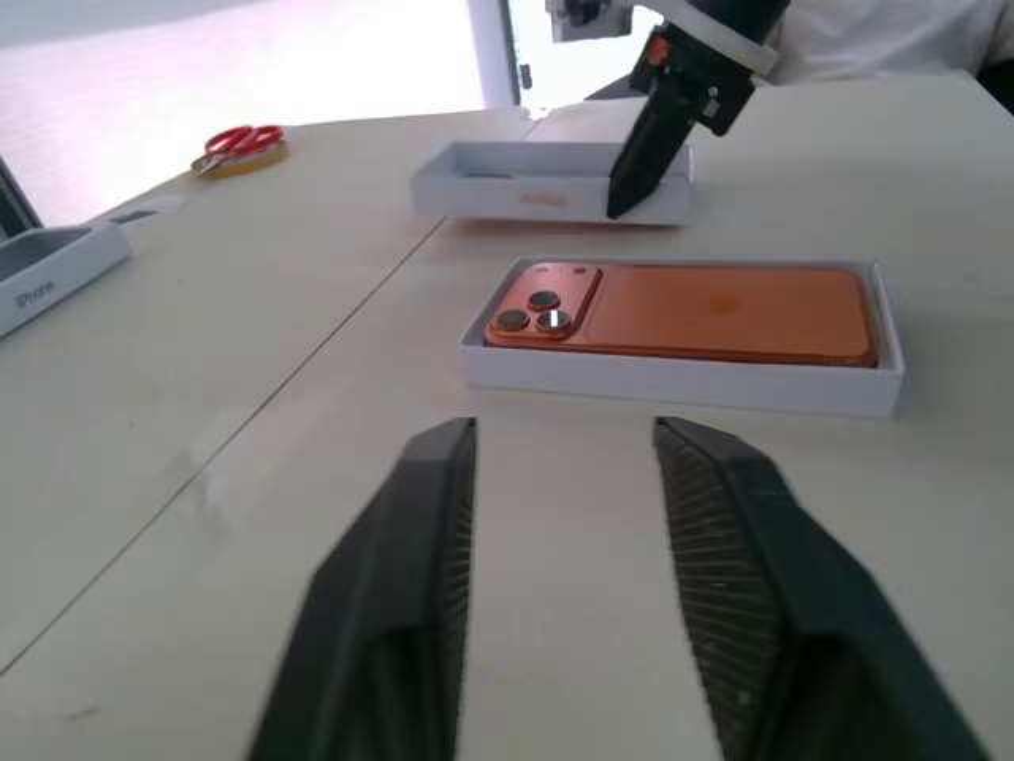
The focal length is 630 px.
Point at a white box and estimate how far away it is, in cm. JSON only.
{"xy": [512, 191], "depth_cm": 40.2}
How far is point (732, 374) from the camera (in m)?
0.241
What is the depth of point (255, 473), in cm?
26.3
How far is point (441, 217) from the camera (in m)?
0.432
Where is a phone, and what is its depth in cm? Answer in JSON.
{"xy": [772, 316], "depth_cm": 26.0}
